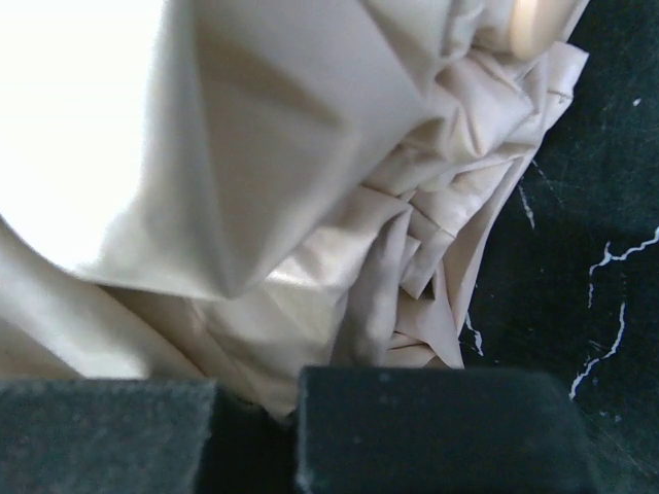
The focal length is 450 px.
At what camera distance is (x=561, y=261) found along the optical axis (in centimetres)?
9.1

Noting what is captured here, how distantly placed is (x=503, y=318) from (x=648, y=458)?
40 mm

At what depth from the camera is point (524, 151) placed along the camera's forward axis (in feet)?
0.293

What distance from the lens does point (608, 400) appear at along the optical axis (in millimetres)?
93

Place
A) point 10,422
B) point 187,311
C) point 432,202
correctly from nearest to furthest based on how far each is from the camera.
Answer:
1. point 10,422
2. point 187,311
3. point 432,202

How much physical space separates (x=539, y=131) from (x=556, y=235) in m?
0.021

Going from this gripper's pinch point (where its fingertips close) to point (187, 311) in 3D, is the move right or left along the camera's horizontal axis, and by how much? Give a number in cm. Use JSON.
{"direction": "left", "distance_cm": 1.8}

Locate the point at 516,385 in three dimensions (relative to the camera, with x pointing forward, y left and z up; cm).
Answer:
(3.3, -1.4, -1.0)

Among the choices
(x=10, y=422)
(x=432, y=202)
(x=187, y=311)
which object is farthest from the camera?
(x=432, y=202)

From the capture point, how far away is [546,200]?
0.090 metres

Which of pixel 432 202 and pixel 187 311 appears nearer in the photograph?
pixel 187 311

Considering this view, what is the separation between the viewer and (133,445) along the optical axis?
0.030 meters

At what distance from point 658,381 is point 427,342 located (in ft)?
0.154

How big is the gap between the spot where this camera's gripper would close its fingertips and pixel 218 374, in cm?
7.3

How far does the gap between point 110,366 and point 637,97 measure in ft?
0.310

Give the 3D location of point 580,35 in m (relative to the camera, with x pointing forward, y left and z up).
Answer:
(0.076, -0.043, 0.037)

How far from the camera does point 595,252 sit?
0.281 ft

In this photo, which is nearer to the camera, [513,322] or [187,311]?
[187,311]

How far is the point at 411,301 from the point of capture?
0.108m

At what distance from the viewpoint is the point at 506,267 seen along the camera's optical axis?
101mm

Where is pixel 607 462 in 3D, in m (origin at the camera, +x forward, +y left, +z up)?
(0.098, -0.062, -0.049)

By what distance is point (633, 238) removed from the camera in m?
0.080

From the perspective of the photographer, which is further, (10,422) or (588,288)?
(588,288)

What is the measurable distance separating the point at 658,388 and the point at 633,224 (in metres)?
0.034

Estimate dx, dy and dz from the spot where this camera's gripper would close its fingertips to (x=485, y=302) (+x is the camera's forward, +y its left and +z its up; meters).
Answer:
(-0.041, -0.044, 0.006)
